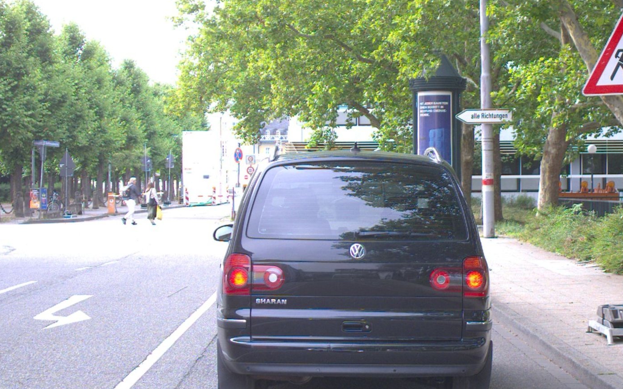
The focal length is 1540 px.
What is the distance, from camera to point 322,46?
1860 inches

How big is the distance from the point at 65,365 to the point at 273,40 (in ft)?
112

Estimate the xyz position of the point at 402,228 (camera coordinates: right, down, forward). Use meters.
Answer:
(0.53, 0.20, 8.98)

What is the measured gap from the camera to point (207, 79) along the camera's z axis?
66.7 meters

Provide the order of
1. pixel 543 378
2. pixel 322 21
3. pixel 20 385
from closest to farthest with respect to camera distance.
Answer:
1. pixel 20 385
2. pixel 543 378
3. pixel 322 21

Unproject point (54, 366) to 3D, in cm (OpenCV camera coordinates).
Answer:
(-210, 140, 1265)

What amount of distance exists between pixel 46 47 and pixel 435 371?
64350 mm

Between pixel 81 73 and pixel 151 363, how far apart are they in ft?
217

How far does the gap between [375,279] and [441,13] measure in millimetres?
30787

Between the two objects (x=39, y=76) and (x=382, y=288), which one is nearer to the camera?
(x=382, y=288)

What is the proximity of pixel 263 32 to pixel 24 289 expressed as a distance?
27003 millimetres

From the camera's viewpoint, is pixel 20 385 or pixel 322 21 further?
pixel 322 21

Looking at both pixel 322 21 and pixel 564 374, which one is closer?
pixel 564 374

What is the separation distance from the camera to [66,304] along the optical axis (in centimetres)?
1916

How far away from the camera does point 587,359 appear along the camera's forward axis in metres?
13.0

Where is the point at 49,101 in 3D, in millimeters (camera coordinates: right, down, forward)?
(-10836, -3838, 63935)

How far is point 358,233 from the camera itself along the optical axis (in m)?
8.85

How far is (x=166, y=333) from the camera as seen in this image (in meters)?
15.7

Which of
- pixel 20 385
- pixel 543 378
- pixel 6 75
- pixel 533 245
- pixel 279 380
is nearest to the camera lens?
pixel 279 380

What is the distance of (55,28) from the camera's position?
7144 cm

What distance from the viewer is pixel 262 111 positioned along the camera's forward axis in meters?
65.1

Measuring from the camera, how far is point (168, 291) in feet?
70.3

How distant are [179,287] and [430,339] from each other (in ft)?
45.6
